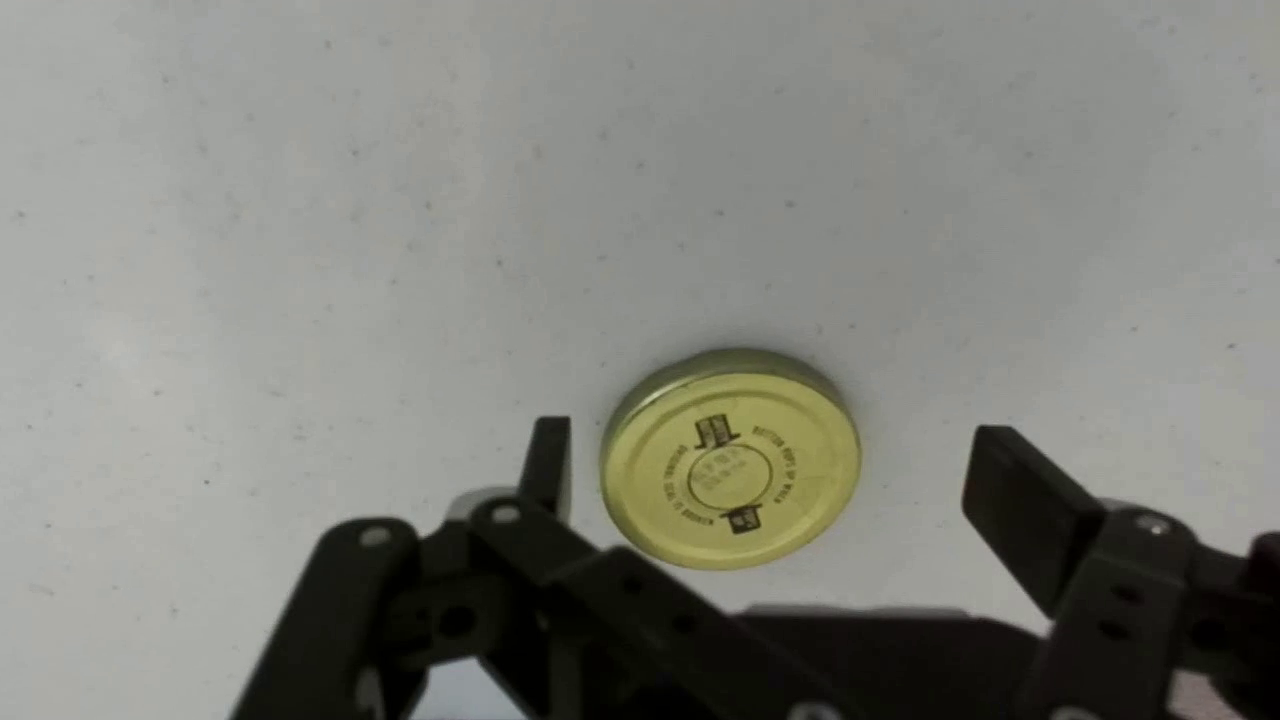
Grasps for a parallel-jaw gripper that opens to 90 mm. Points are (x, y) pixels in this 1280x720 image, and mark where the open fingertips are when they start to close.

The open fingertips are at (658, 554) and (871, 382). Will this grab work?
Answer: Yes

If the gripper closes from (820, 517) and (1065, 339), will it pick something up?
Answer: No

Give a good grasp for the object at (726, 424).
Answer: [[564, 497], [896, 414]]

